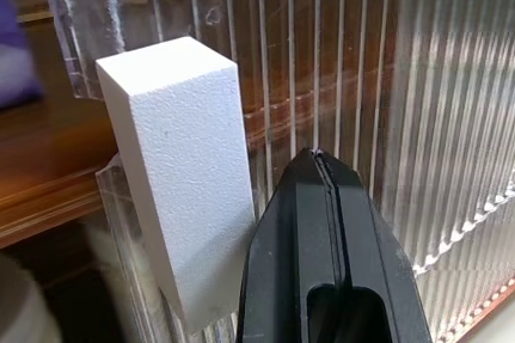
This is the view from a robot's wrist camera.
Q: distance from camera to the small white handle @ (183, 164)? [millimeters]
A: approximately 81 millimeters
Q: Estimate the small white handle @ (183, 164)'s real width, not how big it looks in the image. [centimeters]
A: approximately 2.3 centimeters
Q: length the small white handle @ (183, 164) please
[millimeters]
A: approximately 55 millimeters
